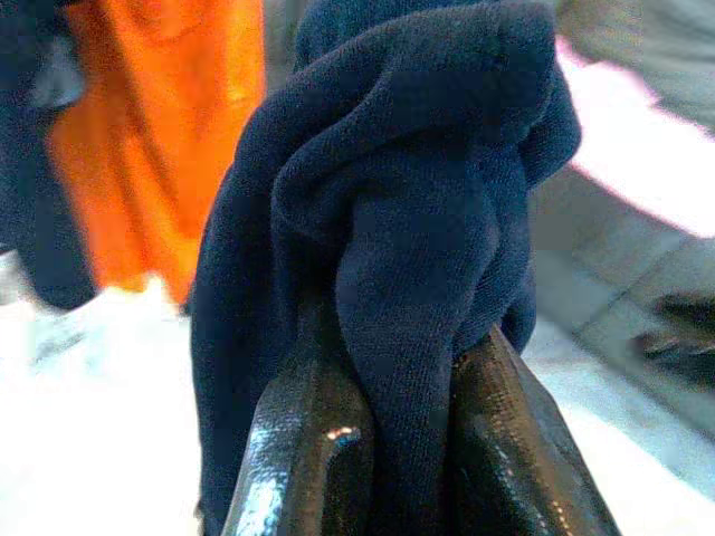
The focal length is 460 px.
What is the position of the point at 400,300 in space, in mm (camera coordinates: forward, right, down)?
(62, 5, 5)

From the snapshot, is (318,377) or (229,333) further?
(229,333)

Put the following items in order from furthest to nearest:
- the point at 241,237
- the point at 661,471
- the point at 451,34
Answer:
1. the point at 661,471
2. the point at 241,237
3. the point at 451,34

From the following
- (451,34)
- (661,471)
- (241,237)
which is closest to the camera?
(451,34)

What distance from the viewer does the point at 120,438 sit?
0.716 metres

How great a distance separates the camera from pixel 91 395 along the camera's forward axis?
75.4cm

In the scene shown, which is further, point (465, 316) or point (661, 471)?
point (661, 471)

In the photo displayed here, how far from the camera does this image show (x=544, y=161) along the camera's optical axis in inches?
2.91

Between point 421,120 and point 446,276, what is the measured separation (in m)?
0.022

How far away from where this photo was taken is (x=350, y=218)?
72 millimetres

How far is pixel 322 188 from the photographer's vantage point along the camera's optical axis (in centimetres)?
7.2

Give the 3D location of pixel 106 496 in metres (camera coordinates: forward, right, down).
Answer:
(0.657, -0.375, 0.338)

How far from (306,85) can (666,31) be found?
1.172m

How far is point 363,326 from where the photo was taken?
63 mm

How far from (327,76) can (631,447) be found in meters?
1.042

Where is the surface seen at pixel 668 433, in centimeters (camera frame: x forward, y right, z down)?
(90.5, 62.5, 33.8)

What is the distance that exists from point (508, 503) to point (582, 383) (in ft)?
3.381

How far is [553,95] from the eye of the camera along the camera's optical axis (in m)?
0.069

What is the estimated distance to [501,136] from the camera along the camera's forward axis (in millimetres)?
65

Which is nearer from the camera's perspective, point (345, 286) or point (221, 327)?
point (345, 286)

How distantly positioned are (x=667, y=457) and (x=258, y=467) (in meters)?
1.082

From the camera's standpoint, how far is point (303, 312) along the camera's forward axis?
8.0 centimetres

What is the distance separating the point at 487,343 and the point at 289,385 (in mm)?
30
